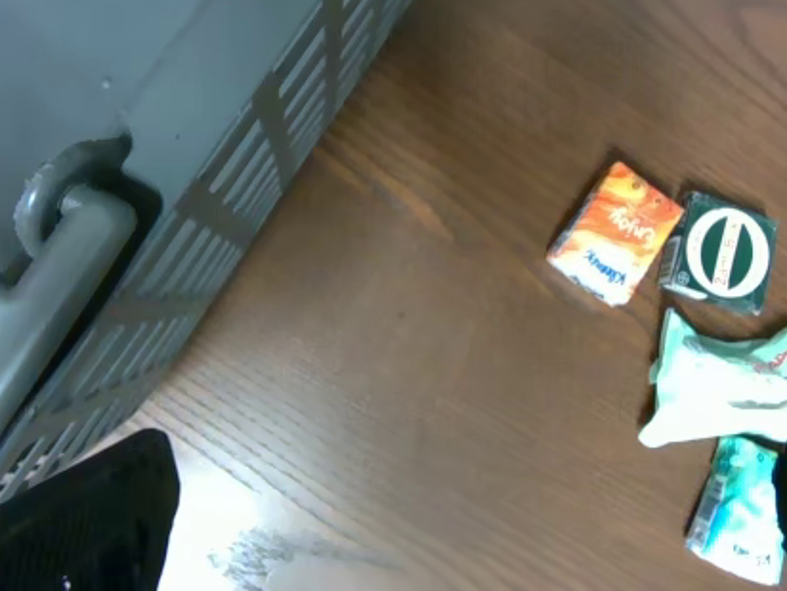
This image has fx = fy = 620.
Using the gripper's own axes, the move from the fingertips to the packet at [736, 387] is 16 cm to the right, 16 cm down and 22 cm forward.
